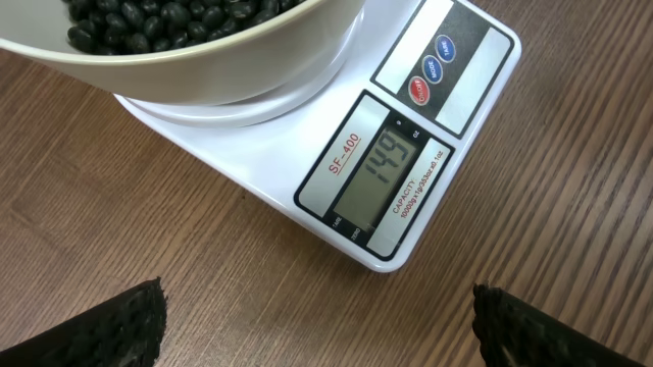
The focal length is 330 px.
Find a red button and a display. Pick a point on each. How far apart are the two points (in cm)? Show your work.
Red button: pixel (418, 88), depth ~ 17.1 cm
Display: pixel (386, 161), depth ~ 16.4 cm
Difference in the image plane ~ 4.3 cm
Depth difference = 17.1 - 16.4 = 0.7 cm
Total distance = sqrt(difference in the image plane**2 + depth difference**2) = sqrt(4.3**2 + 0.7**2) = 4.4 cm
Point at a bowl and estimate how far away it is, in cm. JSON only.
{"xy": [220, 71], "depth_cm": 9.5}
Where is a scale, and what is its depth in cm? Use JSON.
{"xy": [350, 157], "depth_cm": 16.2}
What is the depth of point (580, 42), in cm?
19.9
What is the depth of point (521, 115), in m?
0.19
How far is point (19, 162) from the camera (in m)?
0.18
